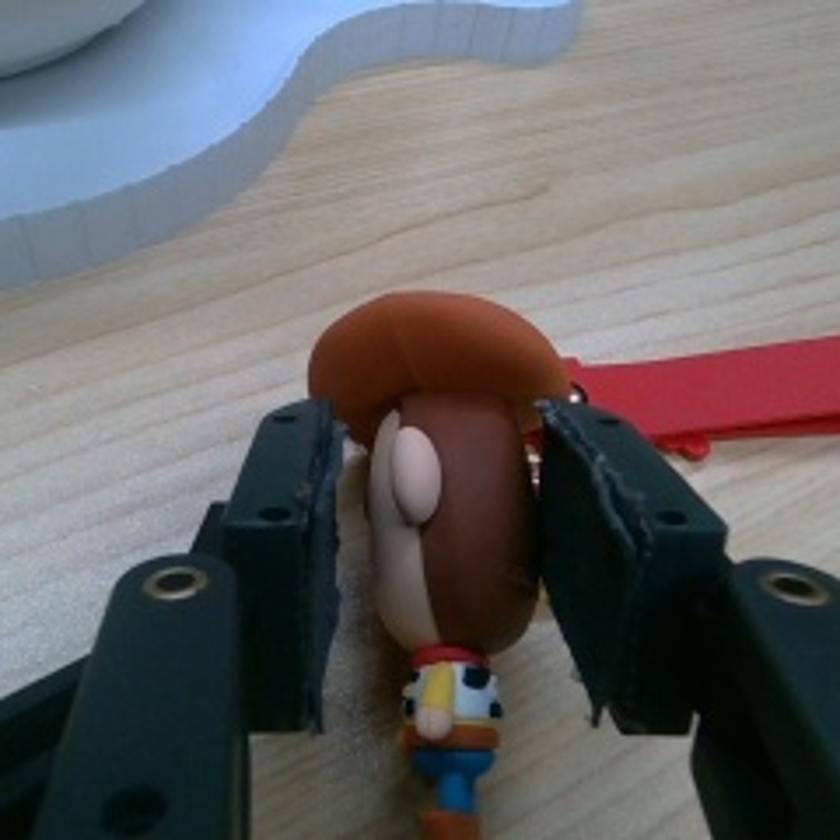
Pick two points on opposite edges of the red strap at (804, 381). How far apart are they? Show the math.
Physical span ≈ 1.8 cm
Edge pixels: (801, 340), (809, 431)
Span in the image = √((809 − 801)² + (431 − 340)²) = 91 px
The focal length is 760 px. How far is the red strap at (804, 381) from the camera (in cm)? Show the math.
Distance from the camera = focal length × physical span ÷ span in the image = 760 × 1.8 ÷ 91 = 15.0 cm
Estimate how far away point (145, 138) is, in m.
0.150
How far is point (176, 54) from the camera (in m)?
0.169
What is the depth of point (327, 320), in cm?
14.6
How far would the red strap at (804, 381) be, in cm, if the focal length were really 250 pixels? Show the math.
Distance from the camera = focal length × physical span ÷ span in the image = 250 × 1.8 ÷ 91 = 4.9 cm
